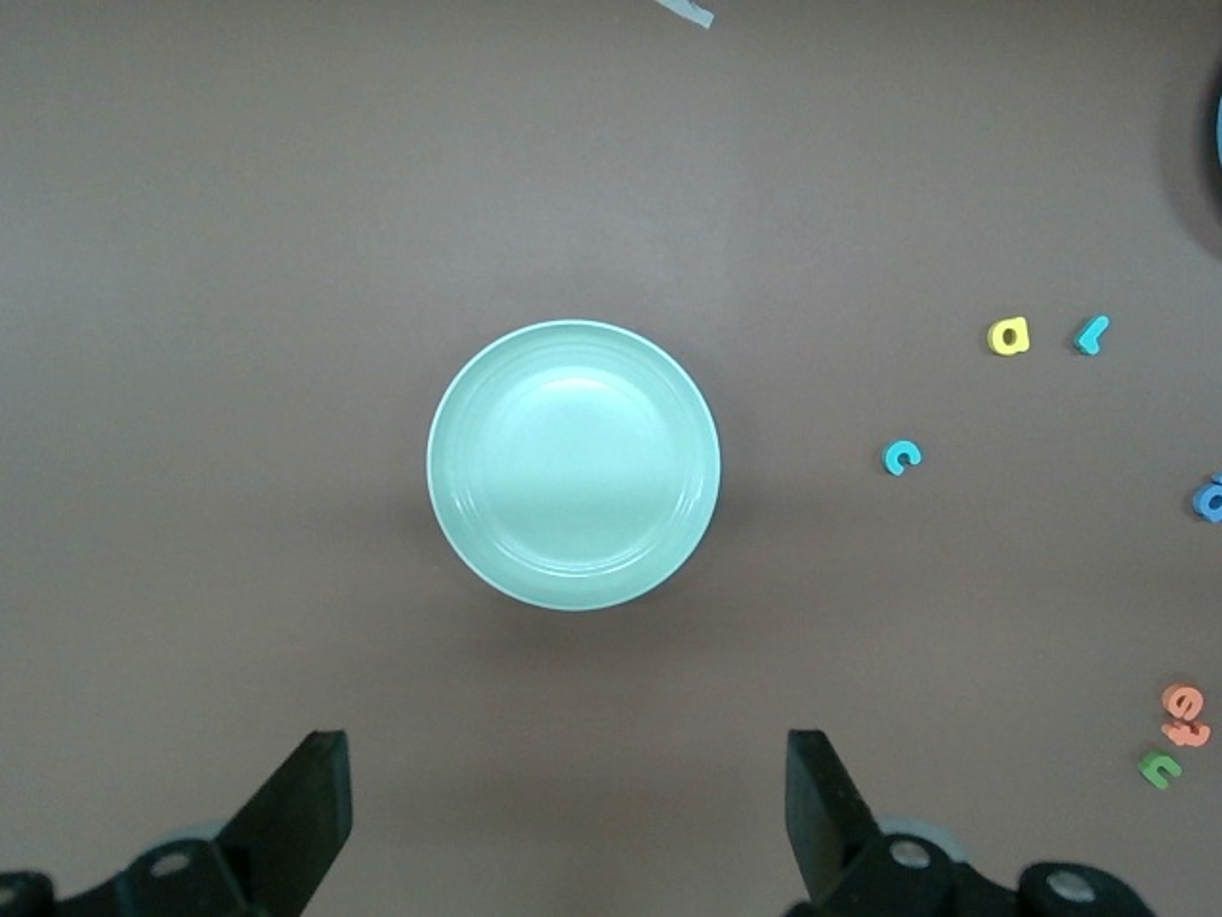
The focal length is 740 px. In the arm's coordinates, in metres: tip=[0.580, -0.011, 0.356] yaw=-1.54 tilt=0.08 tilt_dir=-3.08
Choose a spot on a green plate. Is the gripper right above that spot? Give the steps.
Green plate: pixel (573, 465)
Where the gripper would land: (601, 468)
Gap right in the image: about -0.019 m
Gap up in the image: about 0.003 m
Image right, in the arm's axes = (cos(yaw), sin(yaw)) = (cos(-1.54), sin(-1.54)) = (0.031, -1.000)
Image up, in the arm's axes = (-sin(yaw), cos(yaw)) = (1.000, 0.031)
Move = gap right * image right + gap up * image up = -0.019 * (0.031, -1.000) + 0.003 * (1.000, 0.031) = (0.002, 0.019) m
Goal = tip + move = (0.580, -0.011) + (0.002, 0.019) = (0.582, 0.008) m
Length of the move = sqrt(0.002^2 + 0.019^2) = 0.019 m
Lined up (within 0.02 m)? 0.019 < 0.02, so yes
